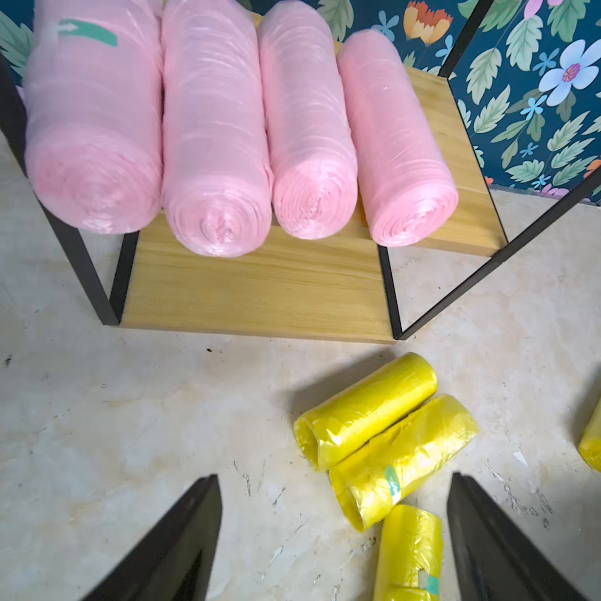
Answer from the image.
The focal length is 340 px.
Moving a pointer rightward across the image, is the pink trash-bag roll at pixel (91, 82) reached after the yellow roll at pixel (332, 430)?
no
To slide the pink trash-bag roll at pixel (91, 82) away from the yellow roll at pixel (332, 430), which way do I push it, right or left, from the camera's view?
left
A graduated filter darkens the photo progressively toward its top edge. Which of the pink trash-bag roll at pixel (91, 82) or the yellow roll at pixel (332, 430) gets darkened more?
the pink trash-bag roll
